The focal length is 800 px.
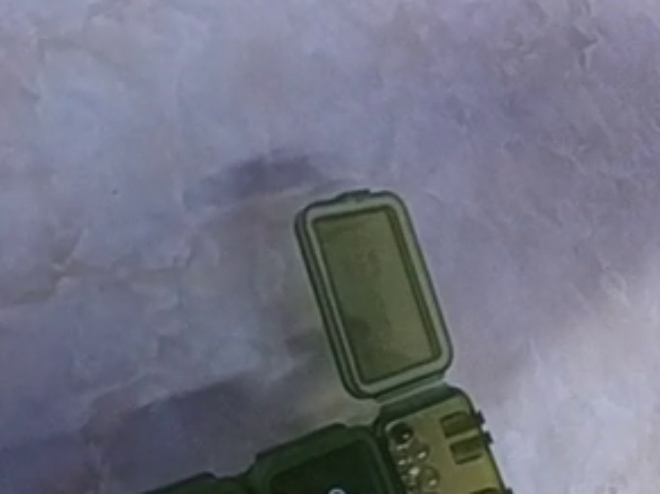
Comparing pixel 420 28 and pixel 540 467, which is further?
pixel 420 28

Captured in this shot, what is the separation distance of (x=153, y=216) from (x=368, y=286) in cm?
4.7

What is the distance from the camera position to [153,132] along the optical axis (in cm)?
17.5

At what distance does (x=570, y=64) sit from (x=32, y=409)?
235mm

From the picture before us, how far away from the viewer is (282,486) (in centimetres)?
13.0

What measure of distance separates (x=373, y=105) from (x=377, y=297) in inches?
2.93

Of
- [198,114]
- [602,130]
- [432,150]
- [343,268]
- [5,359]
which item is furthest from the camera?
[602,130]

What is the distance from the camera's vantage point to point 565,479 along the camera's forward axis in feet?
0.668

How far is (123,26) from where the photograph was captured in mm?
182

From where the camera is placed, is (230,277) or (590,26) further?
(590,26)

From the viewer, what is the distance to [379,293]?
164 millimetres

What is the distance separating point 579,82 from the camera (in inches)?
11.43

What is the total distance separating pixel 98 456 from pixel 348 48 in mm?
135

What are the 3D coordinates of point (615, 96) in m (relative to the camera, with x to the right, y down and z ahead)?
(0.115, -0.060, 0.304)

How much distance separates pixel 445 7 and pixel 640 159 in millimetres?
99

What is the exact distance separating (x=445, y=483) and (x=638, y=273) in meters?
0.142

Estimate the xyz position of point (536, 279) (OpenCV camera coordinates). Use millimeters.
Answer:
(60, 9, 228)

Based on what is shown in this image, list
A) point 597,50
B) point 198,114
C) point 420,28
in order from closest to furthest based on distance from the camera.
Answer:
point 198,114, point 420,28, point 597,50

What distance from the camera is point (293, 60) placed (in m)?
0.209

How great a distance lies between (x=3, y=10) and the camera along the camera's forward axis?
165 mm

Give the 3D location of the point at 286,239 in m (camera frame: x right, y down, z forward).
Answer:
(-0.010, -0.002, 0.184)

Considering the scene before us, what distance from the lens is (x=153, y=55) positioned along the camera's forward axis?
18.4cm

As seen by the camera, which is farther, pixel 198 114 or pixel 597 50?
pixel 597 50
